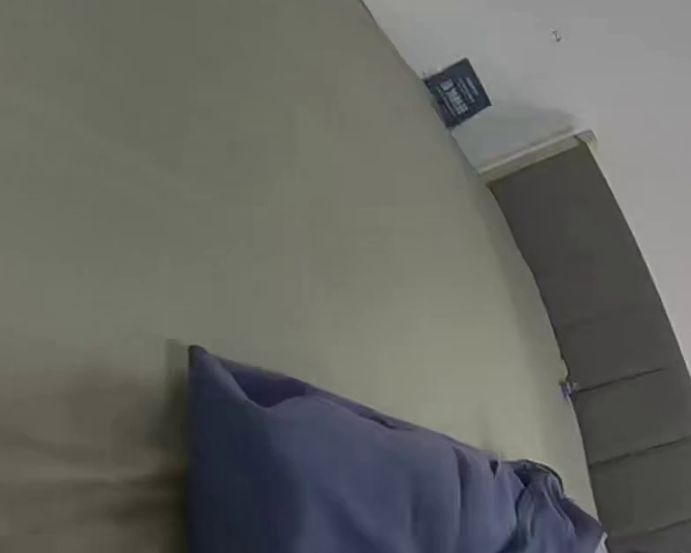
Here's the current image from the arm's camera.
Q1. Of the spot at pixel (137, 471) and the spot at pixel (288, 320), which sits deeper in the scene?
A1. The more distant is the spot at pixel (288, 320).

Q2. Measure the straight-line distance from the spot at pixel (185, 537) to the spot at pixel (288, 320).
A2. About 11.2 centimetres apart.

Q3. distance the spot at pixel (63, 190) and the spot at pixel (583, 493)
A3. My estimate is 93.5 centimetres.

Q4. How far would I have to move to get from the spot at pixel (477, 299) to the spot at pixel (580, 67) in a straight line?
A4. About 87.4 centimetres apart.

